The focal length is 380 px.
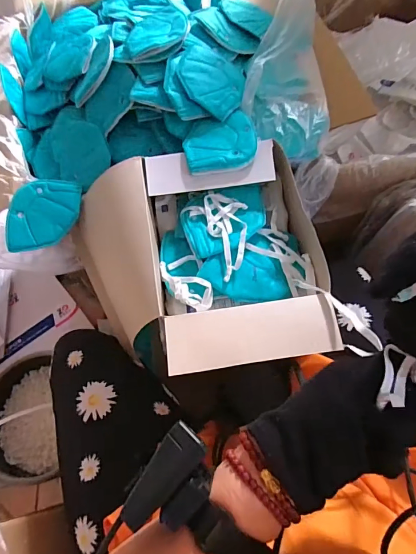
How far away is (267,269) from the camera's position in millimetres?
487

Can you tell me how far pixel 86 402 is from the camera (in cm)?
48.2

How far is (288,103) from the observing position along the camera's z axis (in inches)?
23.32

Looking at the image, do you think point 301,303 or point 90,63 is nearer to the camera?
point 301,303

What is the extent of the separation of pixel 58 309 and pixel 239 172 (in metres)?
0.706

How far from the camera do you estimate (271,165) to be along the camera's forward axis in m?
0.528

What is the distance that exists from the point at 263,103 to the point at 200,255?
27.9 centimetres

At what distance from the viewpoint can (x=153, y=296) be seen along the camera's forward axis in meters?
0.436

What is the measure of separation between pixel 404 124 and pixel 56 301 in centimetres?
91.4

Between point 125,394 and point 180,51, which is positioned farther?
point 180,51

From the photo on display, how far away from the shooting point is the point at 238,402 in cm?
51.9

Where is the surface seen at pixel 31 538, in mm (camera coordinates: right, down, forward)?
(-226, 334, 487)

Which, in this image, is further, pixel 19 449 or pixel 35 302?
pixel 35 302

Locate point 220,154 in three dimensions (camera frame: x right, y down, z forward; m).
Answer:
(0.018, -0.171, 0.532)

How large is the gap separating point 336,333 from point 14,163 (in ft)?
1.821

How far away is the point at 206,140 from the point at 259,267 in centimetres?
20.4

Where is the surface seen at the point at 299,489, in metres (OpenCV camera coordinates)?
(0.063, 0.147, 0.264)

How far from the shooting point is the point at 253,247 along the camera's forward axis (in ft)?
1.638

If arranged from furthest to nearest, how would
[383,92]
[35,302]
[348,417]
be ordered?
[35,302] > [383,92] > [348,417]

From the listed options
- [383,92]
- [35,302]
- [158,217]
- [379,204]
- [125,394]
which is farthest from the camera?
[35,302]

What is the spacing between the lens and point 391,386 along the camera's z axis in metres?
0.275

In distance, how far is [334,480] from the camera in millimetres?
269

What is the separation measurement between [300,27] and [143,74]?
0.890 feet
